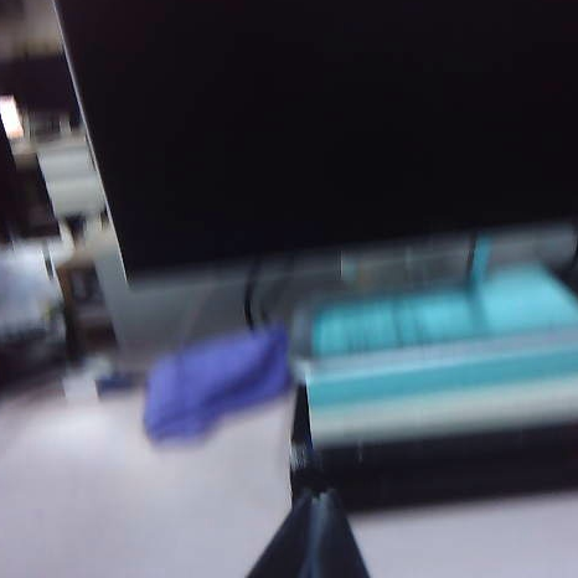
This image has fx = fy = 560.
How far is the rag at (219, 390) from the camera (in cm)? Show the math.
Actual span ≈ 9.0 cm
Endpoints: (201, 343), (230, 416)
Apparent span = √((230 − 201)² + (416 − 343)²) = 79 px
Distance = focal length × actual span ÷ apparent span = 560 × 9.0 ÷ 79 = 63.8 cm
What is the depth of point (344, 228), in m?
0.46
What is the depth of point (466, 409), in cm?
45.5
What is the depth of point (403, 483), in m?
0.44
